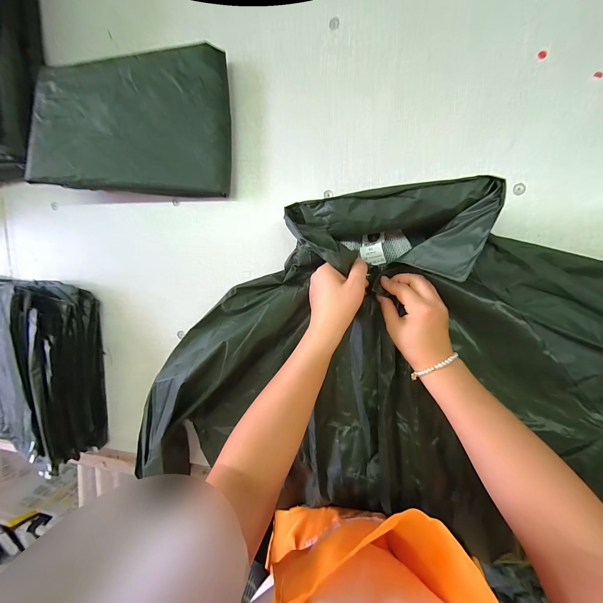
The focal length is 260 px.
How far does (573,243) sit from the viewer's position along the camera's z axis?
1.045 feet

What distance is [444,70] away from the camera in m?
0.335

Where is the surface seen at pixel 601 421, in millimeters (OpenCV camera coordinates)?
(372, 149, 318)

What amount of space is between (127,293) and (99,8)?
472mm

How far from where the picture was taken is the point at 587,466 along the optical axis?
321mm

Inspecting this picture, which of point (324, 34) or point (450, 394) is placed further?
point (324, 34)

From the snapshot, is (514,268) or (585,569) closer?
(585,569)

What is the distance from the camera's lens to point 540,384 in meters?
0.331

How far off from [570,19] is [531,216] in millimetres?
228

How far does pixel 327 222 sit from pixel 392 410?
0.923ft

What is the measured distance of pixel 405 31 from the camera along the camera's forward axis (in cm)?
34.1

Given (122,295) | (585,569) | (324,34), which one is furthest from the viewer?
(122,295)

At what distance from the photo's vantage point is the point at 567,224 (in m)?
0.318

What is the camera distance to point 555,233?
32.2 centimetres

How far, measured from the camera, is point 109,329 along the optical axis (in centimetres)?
47.2

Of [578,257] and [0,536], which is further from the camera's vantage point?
[0,536]

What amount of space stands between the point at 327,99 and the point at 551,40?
0.880 feet

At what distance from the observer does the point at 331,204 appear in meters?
0.322

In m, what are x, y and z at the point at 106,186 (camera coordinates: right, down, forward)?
(-0.293, -0.172, 0.385)

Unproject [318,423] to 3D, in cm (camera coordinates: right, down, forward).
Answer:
(2.6, 18.0, 38.0)

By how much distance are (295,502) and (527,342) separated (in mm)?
415

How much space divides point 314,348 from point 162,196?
13.32 inches

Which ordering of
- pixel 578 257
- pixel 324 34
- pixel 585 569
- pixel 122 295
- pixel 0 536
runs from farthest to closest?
1. pixel 0 536
2. pixel 122 295
3. pixel 324 34
4. pixel 578 257
5. pixel 585 569
